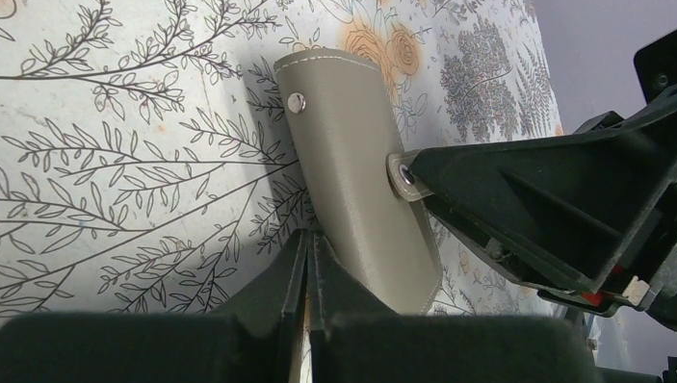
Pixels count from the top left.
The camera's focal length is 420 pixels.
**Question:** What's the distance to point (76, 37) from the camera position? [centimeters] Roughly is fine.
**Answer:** About 10 centimeters.

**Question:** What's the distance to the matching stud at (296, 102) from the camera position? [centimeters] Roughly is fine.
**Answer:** About 14 centimeters.

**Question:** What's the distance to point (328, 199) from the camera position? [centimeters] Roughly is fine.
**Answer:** About 14 centimeters.

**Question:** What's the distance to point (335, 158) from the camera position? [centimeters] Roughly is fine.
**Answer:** About 14 centimeters.

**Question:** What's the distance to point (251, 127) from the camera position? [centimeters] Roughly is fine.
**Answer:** About 14 centimeters.

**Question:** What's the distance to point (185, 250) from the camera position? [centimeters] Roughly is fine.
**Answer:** About 12 centimeters.

